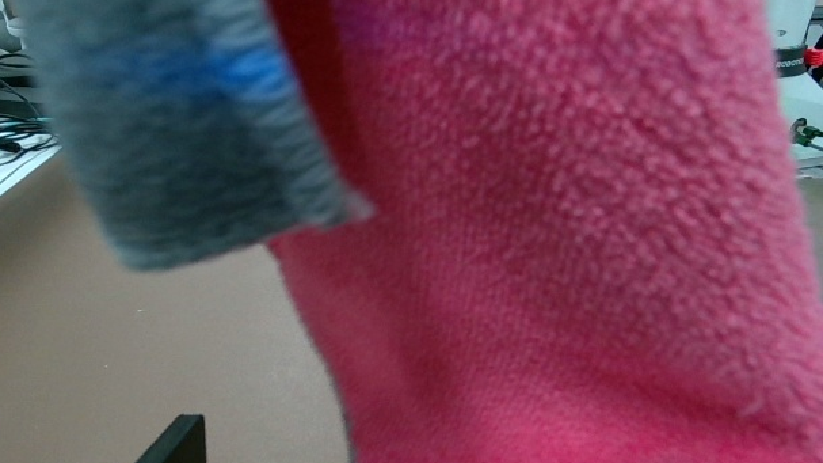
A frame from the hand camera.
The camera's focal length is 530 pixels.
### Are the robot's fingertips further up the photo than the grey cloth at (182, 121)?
no

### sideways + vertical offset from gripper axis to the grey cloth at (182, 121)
1.9 centimetres left, then 8.5 centimetres up

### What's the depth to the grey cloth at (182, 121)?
7.3 centimetres

